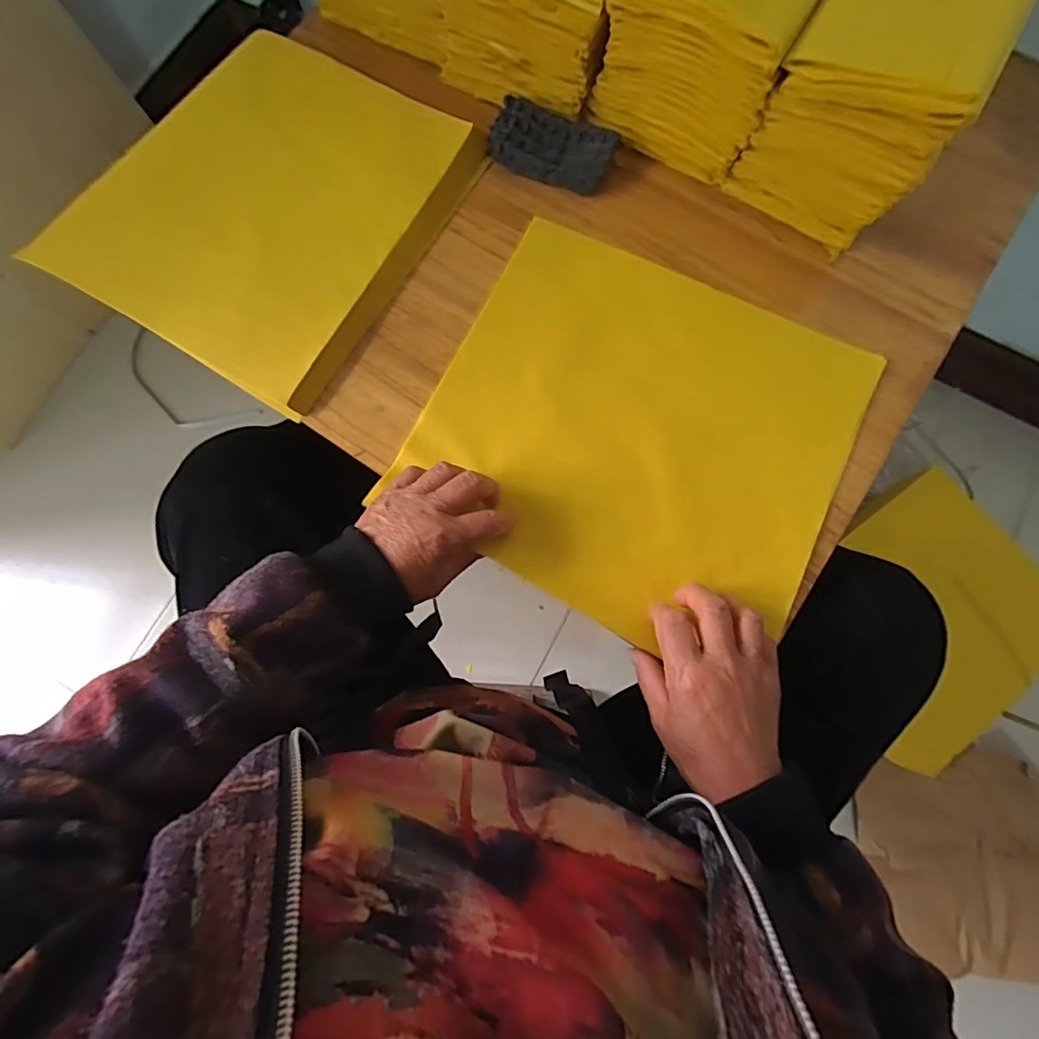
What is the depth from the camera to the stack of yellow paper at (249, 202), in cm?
44.9
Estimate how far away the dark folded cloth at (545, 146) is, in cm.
45.0
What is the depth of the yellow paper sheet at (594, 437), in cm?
40.6
